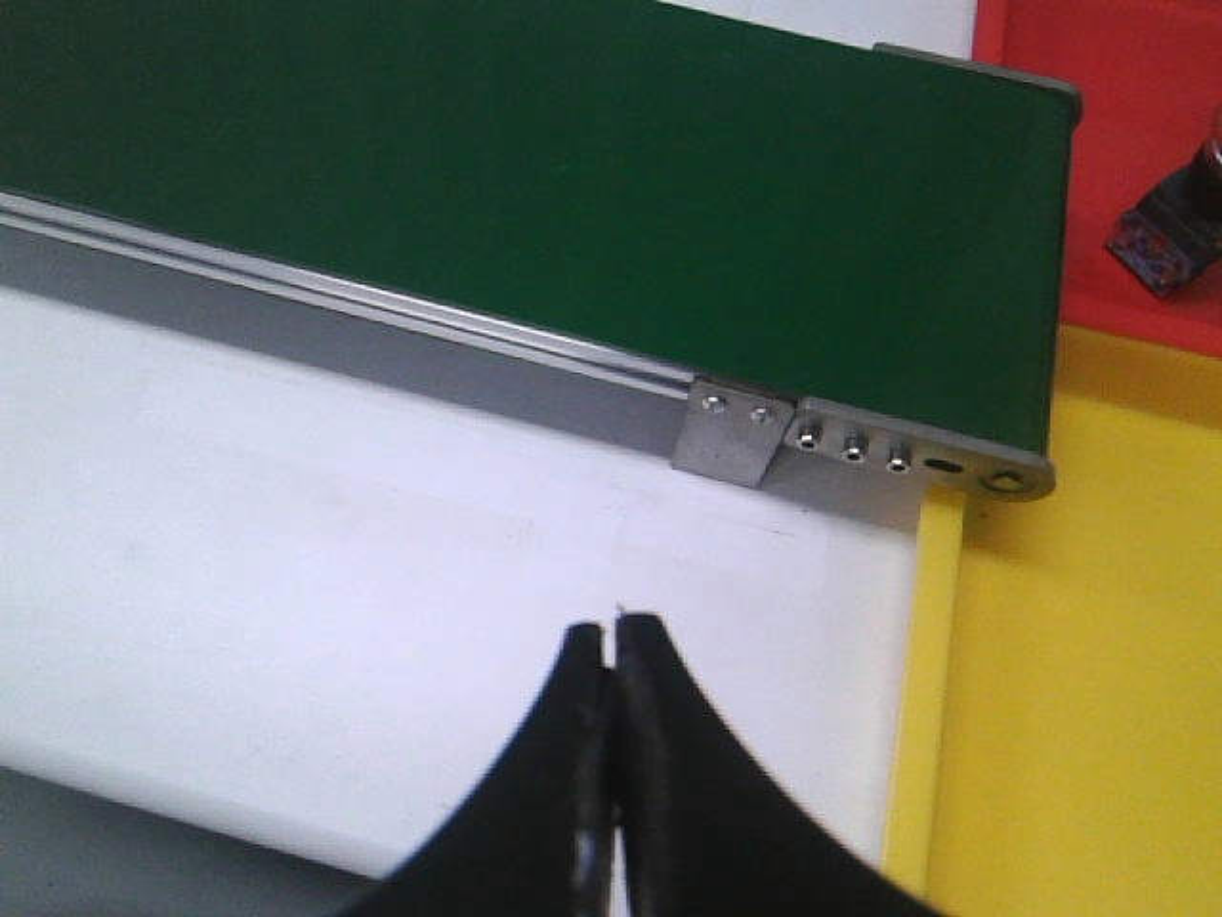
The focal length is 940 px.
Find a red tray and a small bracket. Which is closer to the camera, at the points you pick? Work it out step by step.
Red tray: at (1142, 58), depth: about 45.2 cm
Small bracket: at (736, 425), depth: about 31.1 cm
Comparison: 31.1 < 45.2
Closer: small bracket
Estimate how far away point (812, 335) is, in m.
0.301
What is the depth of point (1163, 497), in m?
0.356
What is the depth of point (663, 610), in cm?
33.4
